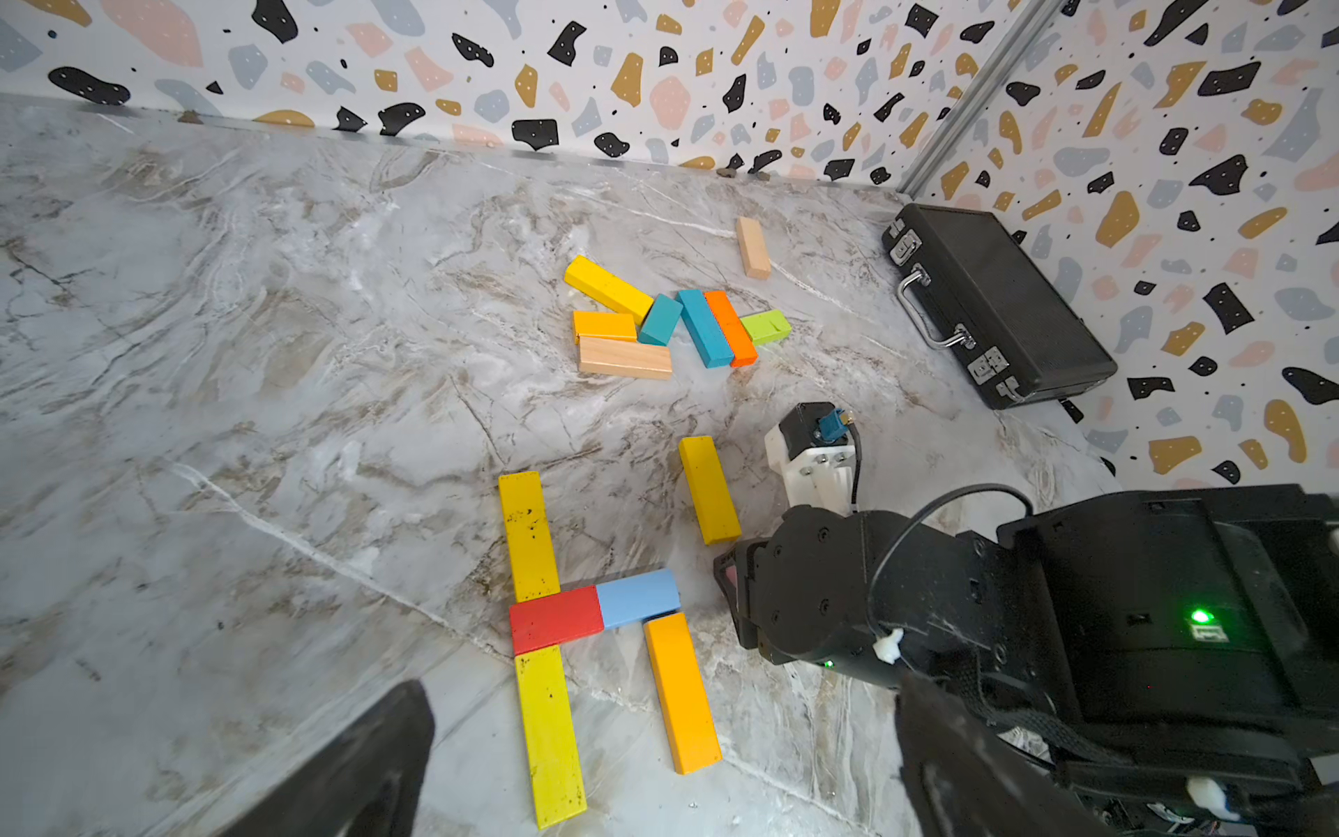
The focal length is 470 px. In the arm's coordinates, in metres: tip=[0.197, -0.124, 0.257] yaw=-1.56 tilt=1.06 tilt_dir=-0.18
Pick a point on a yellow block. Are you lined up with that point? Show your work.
Yellow block: pixel (528, 536)
Where the gripper would land if lowered vertically: (540, 733)
Error right in the image ≈ -0.024 m
Error up in the image ≈ 0.113 m
Image right, in the arm's axes = (cos(yaw), sin(yaw)) = (cos(-1.56), sin(-1.56)) = (0.011, -1.000)
Image up, in the arm's axes = (-sin(yaw), cos(yaw)) = (1.000, 0.011)
Move = error right × image right + error up × image up = -0.024 × (0.011, -1.000) + 0.113 × (1.000, 0.011) = (0.113, 0.025) m
New position = tip + move = (0.197, -0.124) + (0.113, 0.025) = (0.310, -0.099) m
Distance to move = √(0.113² + 0.025²) = 0.116 m
Lined up (within 0.02 m)? 0.116 ≥ 0.02, so no
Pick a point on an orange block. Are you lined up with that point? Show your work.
Orange block: pixel (682, 692)
Where the gripper would land if lowered vertically: (540, 733)
Error right in the image ≈ 0.092 m
Error up in the image ≈ 0.022 m
Image right, in the arm's axes = (cos(yaw), sin(yaw)) = (cos(-1.56), sin(-1.56)) = (0.011, -1.000)
Image up, in the arm's axes = (-sin(yaw), cos(yaw)) = (1.000, 0.011)
Move = error right × image right + error up × image up = 0.092 × (0.011, -1.000) + 0.022 × (1.000, 0.011) = (0.023, -0.092) m
New position = tip + move = (0.197, -0.124) + (0.023, -0.092) = (0.220, -0.216) m
Distance to move = √(0.023² + (-0.092)²) = 0.095 m
Lined up (within 0.02 m)? 0.095 ≥ 0.02, so no
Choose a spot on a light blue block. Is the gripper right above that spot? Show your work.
Light blue block: pixel (639, 598)
Where the gripper would land if lowered vertically: (540, 733)
Error right in the image ≈ 0.061 m
Error up in the image ≈ 0.078 m
Image right, in the arm's axes = (cos(yaw), sin(yaw)) = (cos(-1.56), sin(-1.56)) = (0.011, -1.000)
Image up, in the arm's axes = (-sin(yaw), cos(yaw)) = (1.000, 0.011)
Move = error right × image right + error up × image up = 0.061 × (0.011, -1.000) + 0.078 × (1.000, 0.011) = (0.079, -0.060) m
New position = tip + move = (0.197, -0.124) + (0.079, -0.060) = (0.276, -0.184) m
Distance to move = √(0.079² + (-0.060)²) = 0.099 m
Lined up (within 0.02 m)? 0.099 ≥ 0.02, so no
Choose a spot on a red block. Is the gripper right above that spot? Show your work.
Red block: pixel (556, 619)
Where the gripper would land if lowered vertically: (540, 733)
Error right in the image ≈ 0.003 m
Error up in the image ≈ 0.061 m
Image right, in the arm's axes = (cos(yaw), sin(yaw)) = (cos(-1.56), sin(-1.56)) = (0.011, -1.000)
Image up, in the arm's axes = (-sin(yaw), cos(yaw)) = (1.000, 0.011)
Move = error right × image right + error up × image up = 0.003 × (0.011, -1.000) + 0.061 × (1.000, 0.011) = (0.061, -0.002) m
New position = tip + move = (0.197, -0.124) + (0.061, -0.002) = (0.258, -0.126) m
Distance to move = √(0.061² + (-0.002)²) = 0.061 m
Lined up (within 0.02 m)? 0.061 ≥ 0.02, so no
